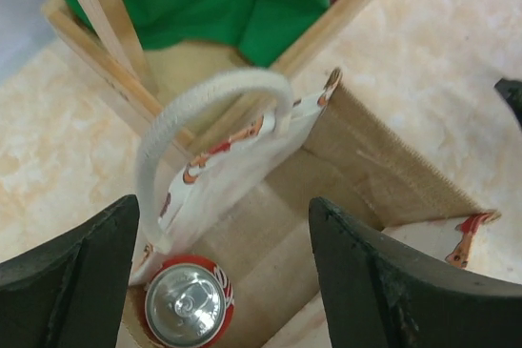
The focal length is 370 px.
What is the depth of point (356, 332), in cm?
9.7
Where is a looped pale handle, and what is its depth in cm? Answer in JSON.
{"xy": [229, 84], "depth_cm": 13.8}
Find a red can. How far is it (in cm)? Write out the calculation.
Position in the image: (190, 296)
Endpoints: (145, 303), (233, 303)
Apparent size = 233 - 145 = 88 px
True size ≈ 6.0 cm
Distance = focal length * true size / apparent size = 370 * 6.0 / 88 = 25.2 cm
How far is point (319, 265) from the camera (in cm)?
13.3
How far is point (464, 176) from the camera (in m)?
0.38
